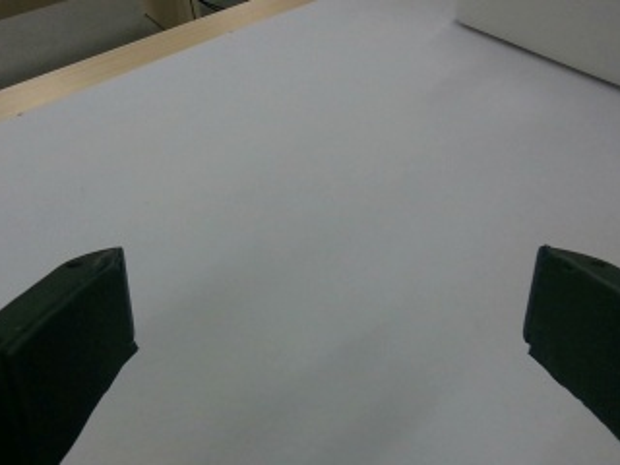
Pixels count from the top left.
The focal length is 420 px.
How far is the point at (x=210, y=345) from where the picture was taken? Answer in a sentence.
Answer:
The point at (x=210, y=345) appears at a camera distance of 19.7 centimetres.
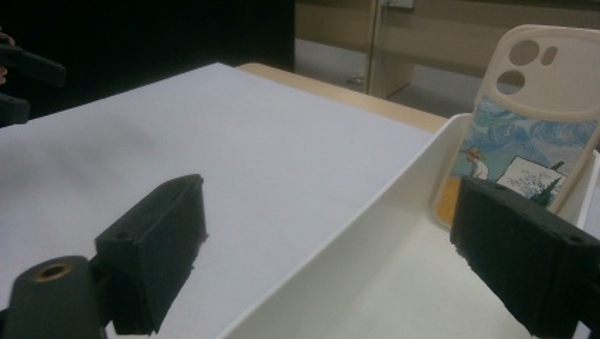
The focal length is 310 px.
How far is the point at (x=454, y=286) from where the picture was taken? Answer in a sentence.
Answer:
The point at (x=454, y=286) appears at a camera distance of 23.6 centimetres.
